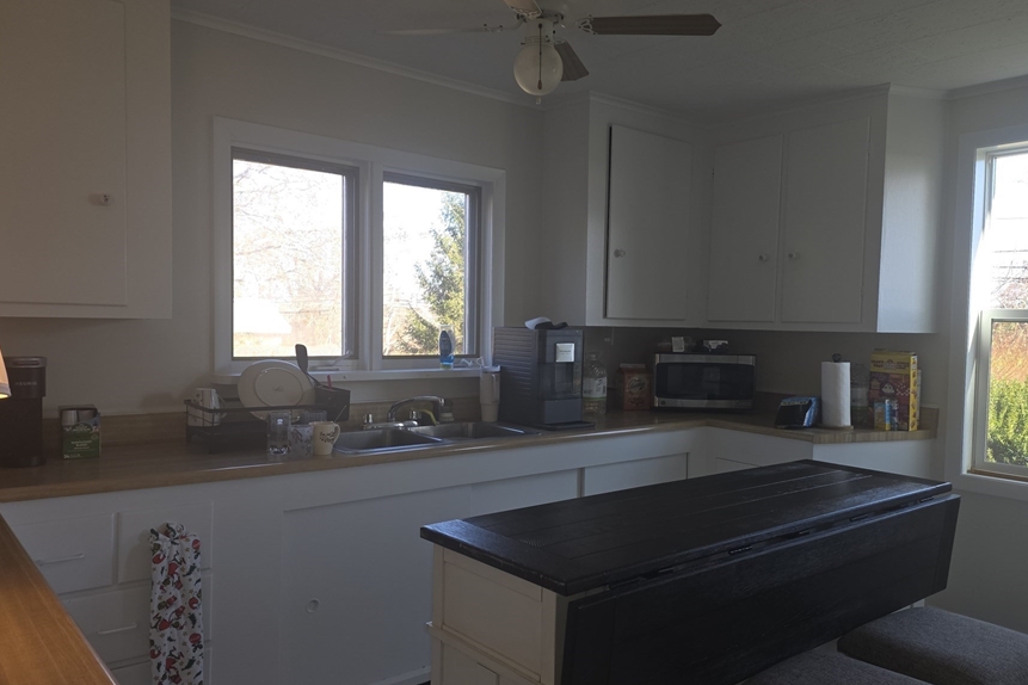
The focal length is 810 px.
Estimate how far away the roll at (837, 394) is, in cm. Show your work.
Edge pixels: (836, 360), (837, 428)
Physical size ≈ 30.6 cm
Apparent size = √((837 - 836)² + (428 - 360)²) = 68 px
Distance = focal length · physical size / apparent size = 810 · 30.6 / 68 = 364.5 cm
